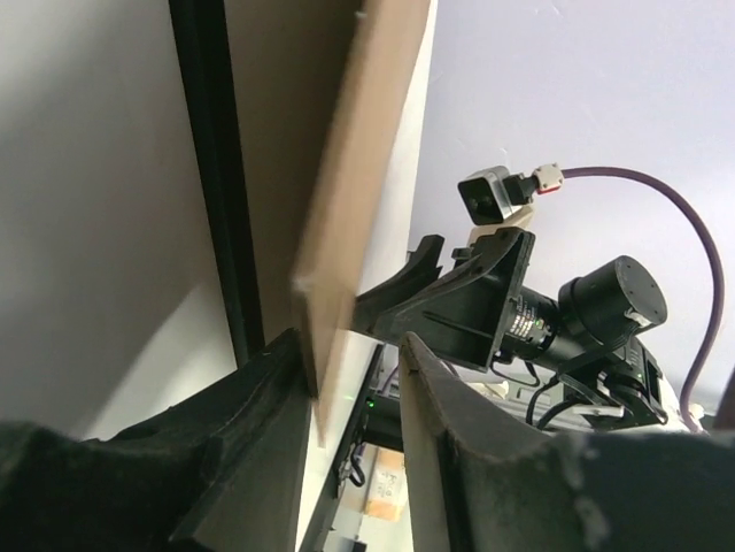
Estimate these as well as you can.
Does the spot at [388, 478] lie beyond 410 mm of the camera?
Yes
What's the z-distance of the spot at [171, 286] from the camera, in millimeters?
About 147 mm
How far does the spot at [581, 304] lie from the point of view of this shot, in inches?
About 14.5 in
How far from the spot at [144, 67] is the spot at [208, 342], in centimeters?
About 9.6 cm
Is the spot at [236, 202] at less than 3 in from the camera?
No
